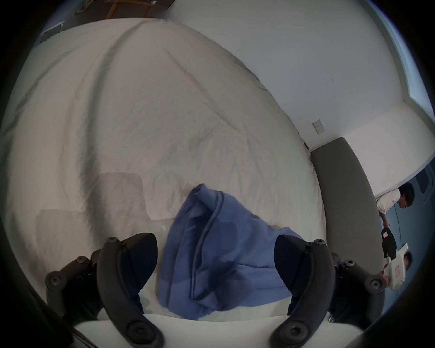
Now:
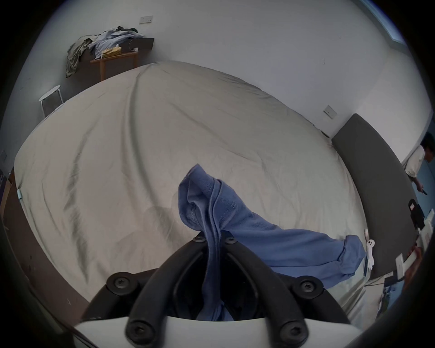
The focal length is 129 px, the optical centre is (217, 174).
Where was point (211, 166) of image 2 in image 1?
[188, 117]
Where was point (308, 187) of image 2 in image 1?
[287, 183]
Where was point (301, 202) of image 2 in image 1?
[279, 195]
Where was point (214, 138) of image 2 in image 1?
[200, 93]
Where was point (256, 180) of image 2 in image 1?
[237, 153]
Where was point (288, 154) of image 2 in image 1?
[273, 143]
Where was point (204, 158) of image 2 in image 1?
[182, 106]
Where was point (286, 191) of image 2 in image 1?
[267, 178]
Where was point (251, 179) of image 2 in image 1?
[233, 149]
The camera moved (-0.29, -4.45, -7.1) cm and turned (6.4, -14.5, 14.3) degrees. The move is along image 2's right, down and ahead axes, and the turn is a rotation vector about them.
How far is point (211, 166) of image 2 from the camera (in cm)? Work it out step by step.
Same point in image 1: (188, 117)
Lens distortion: too large to triangulate
Estimated depth ≈ 28.2 cm
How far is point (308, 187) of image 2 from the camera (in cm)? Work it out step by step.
Same point in image 1: (287, 183)
Lens distortion: too large to triangulate
Estimated depth ≈ 37.1 cm
